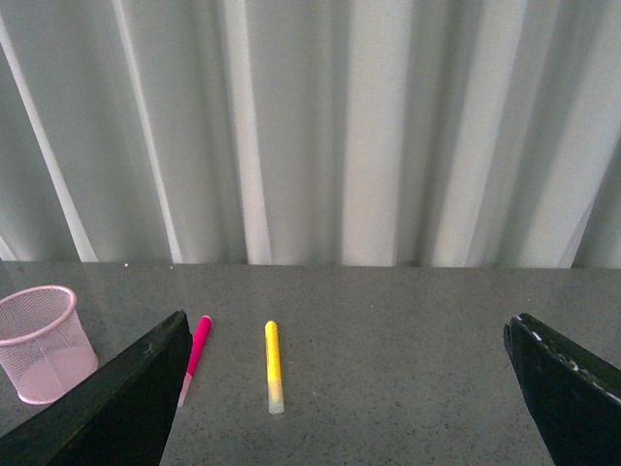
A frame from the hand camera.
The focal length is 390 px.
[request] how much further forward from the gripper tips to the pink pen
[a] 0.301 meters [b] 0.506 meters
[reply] a
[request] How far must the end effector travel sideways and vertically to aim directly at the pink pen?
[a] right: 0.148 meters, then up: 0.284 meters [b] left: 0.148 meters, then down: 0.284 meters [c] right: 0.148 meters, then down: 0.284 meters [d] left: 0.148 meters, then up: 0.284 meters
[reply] b
